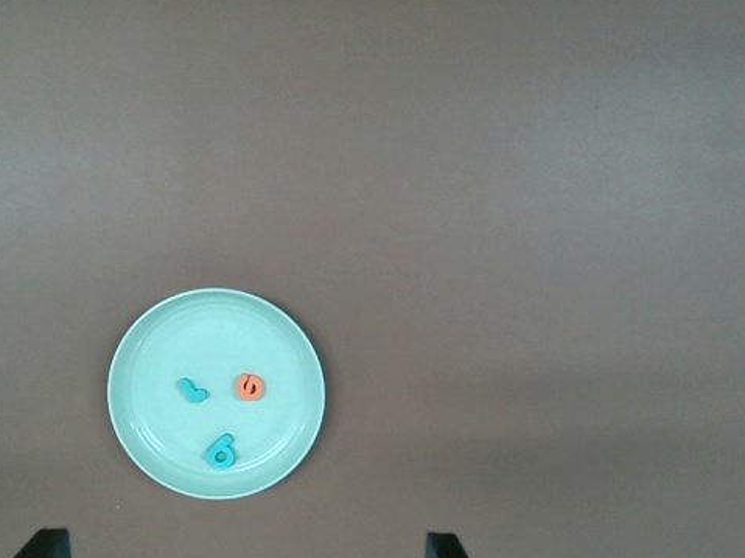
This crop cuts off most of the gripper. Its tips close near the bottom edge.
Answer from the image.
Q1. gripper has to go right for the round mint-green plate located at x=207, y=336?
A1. no

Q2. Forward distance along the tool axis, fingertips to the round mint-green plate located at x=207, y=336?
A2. around 15.8 in

